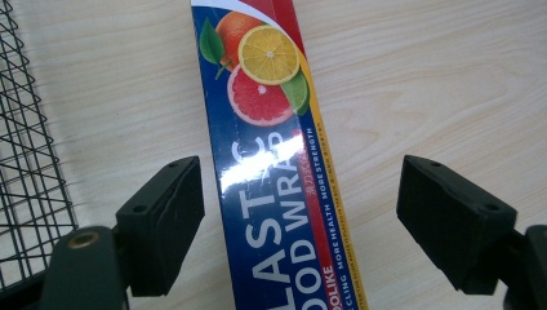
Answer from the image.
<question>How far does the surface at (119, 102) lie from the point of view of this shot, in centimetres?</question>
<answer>16.9 centimetres</answer>
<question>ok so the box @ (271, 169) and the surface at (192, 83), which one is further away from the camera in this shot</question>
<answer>the surface at (192, 83)</answer>
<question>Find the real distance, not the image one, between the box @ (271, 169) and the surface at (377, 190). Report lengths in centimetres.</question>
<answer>9.4 centimetres</answer>
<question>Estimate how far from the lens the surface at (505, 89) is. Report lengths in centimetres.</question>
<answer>21.3 centimetres</answer>
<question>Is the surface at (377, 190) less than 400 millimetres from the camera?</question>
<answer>yes</answer>
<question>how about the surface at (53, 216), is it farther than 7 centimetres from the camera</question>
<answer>yes</answer>
